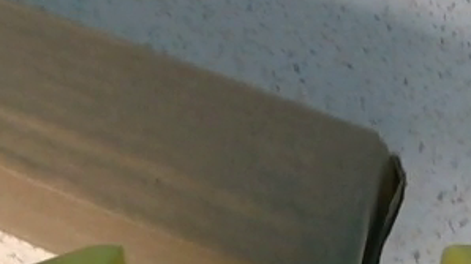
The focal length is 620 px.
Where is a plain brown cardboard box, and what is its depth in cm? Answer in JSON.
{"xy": [248, 204], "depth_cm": 13.6}
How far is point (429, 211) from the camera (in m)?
0.303
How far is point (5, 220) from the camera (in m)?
0.155
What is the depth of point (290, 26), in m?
0.344
